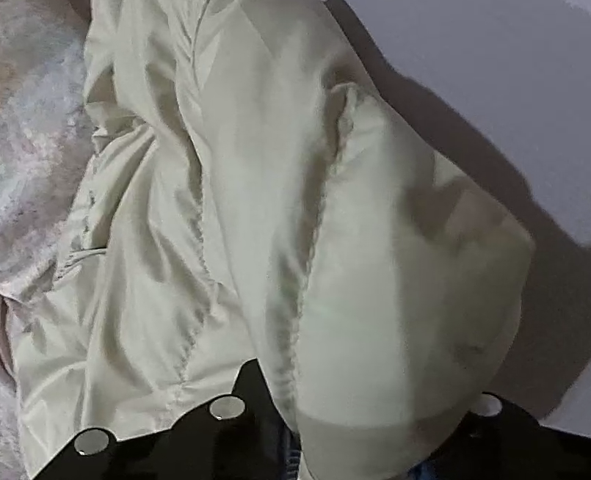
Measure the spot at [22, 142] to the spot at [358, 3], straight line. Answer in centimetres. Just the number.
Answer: 22.3
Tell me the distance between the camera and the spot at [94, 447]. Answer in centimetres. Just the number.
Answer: 7.1
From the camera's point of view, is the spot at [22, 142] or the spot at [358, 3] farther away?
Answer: spot at [22, 142]
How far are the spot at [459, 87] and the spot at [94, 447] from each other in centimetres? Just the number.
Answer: 13.6
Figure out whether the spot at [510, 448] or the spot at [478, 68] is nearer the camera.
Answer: spot at [510, 448]
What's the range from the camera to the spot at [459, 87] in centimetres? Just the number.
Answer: 12.9
